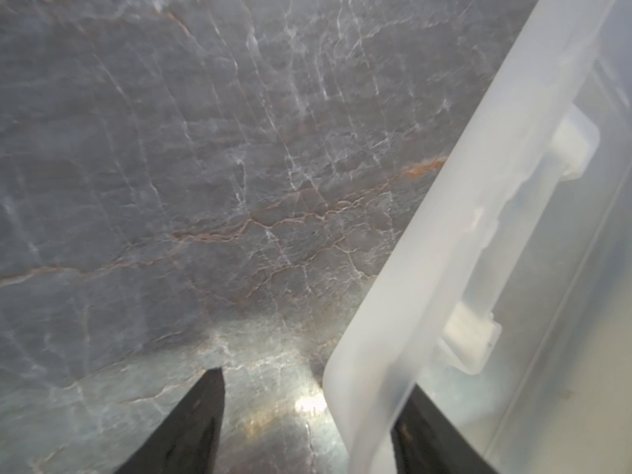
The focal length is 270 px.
From the spot at (x=261, y=60), how far is the spot at (x=223, y=445) (inches)? Leave out the unit.
6.2
From the spot at (x=443, y=90), how far is the spot at (x=112, y=227) (inches)? Leave out the unit.
6.5
From the spot at (x=203, y=363), how far is the spot at (x=16, y=60) (inches)? Leave out the unit.
4.8
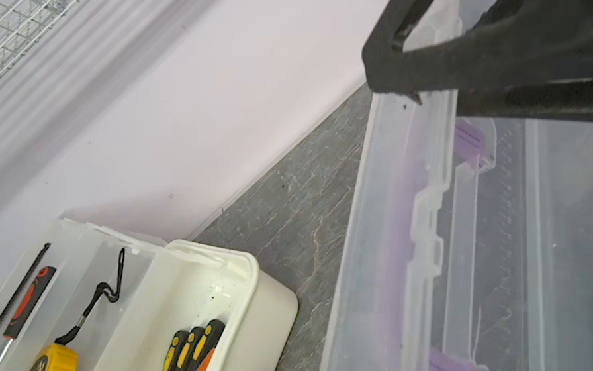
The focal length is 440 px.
From the spot at (x=253, y=348), how far is the spot at (x=203, y=129) (inches)? Leave out the unit.
10.8
From the spot at (x=122, y=265), how far is the spot at (x=257, y=274) (inches)? Leave out the unit.
7.2
From the spot at (x=222, y=67), how far is the spot at (x=301, y=24) (inches)? Leave out the unit.
4.0
